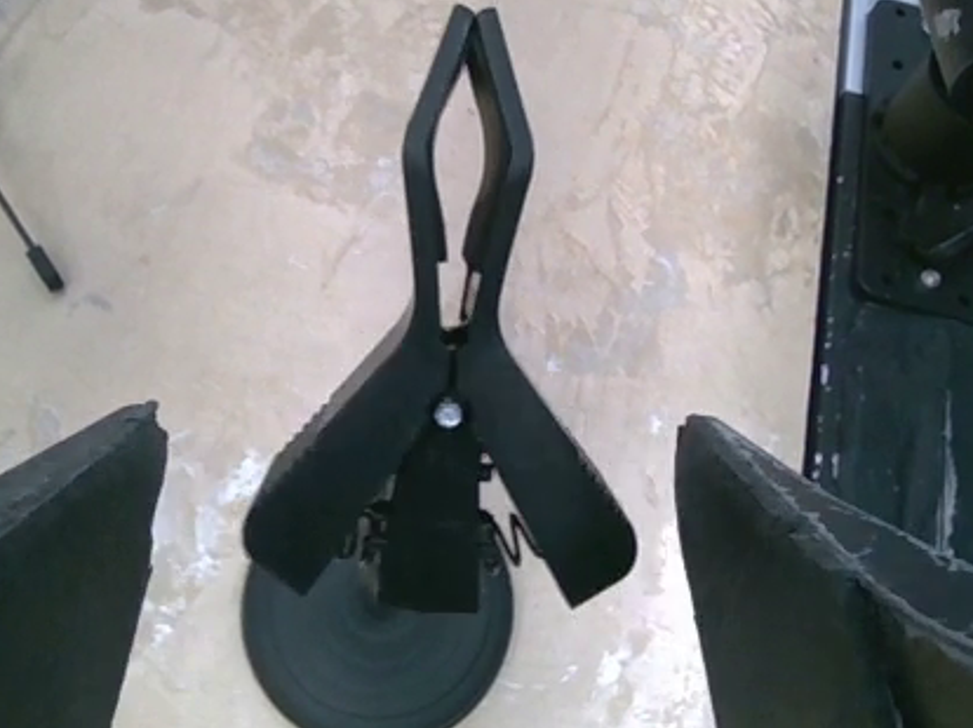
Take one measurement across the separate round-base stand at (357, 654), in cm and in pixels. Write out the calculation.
Physical size ≈ 10.0 cm
Opposite edges: (246, 647), (502, 665)
Size in pixels = √((502 - 246)² + (665 - 647)²) = 257 px
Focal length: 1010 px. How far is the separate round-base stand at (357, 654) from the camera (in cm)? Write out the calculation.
Distance from the camera = focal length × physical size / size in pixels = 1010 × 10.0 / 257 = 39.3 cm
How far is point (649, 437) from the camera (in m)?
0.463
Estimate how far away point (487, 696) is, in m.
0.405
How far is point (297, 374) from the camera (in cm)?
45.5
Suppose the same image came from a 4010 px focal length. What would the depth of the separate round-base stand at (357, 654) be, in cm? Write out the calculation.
Distance from the camera = focal length × physical size / size in pixels = 4010 × 10.0 / 257 = 156.0 cm
